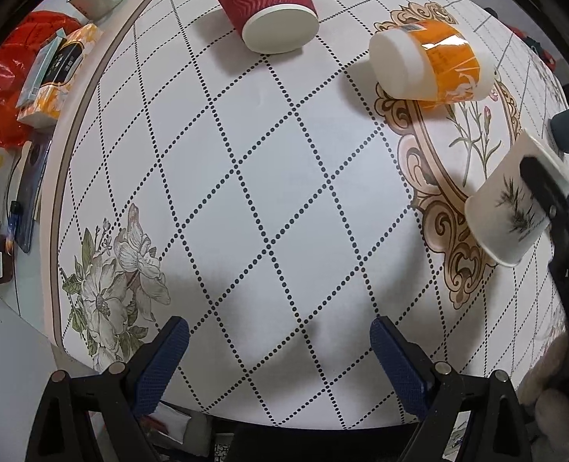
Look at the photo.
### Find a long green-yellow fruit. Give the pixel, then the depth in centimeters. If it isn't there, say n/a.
n/a

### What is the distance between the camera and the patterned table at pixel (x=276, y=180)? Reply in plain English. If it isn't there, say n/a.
Looks like 16.5 cm.

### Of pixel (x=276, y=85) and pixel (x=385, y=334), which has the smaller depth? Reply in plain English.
Looks like pixel (x=385, y=334).

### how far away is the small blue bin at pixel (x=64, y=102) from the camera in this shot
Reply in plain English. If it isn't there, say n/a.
n/a

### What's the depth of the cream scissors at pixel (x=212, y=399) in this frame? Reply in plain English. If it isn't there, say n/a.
n/a

